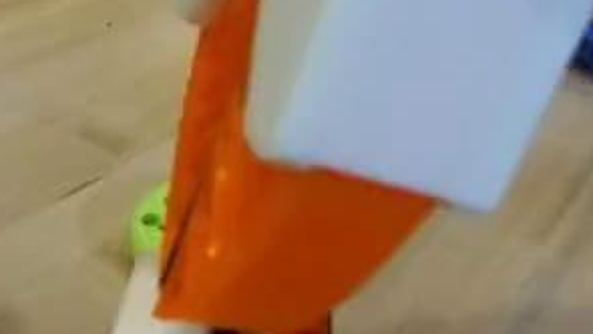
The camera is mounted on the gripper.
- estimated depth of the point at 232,194: 0.125 m.
- nearer to lens (the point at 99,206 / the point at 155,31): The point at 99,206.
- estimated depth of the point at 276,278: 0.123 m.
- depth reading for the point at 334,41: 0.092 m.
- closest to lens, the point at 181,89 or the point at 344,73: The point at 344,73.
- the point at 99,206 ↔ the point at 181,89 distance: 0.136 m.
